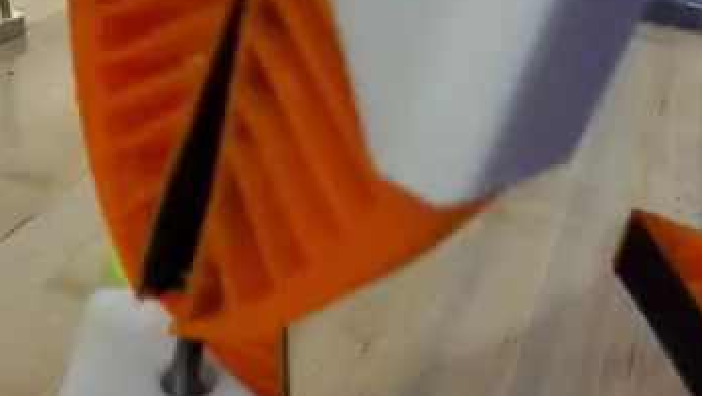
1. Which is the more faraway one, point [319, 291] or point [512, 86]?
point [319, 291]
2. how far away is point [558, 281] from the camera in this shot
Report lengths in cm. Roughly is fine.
45
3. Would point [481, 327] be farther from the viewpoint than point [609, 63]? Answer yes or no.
Yes.
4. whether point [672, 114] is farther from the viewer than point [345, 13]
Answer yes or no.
Yes.
